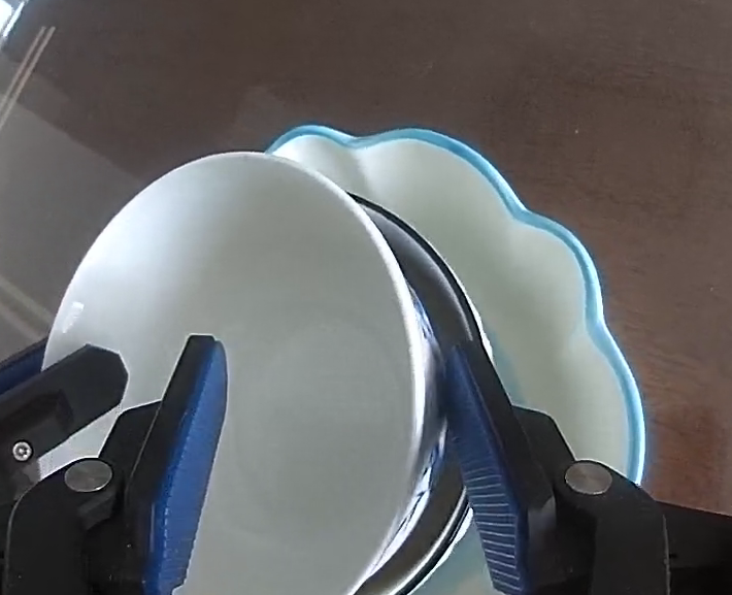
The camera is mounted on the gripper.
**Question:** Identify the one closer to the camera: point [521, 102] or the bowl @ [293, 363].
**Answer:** the bowl @ [293, 363]

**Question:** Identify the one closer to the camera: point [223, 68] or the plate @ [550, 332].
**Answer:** the plate @ [550, 332]

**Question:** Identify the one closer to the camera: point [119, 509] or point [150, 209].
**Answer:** point [119, 509]

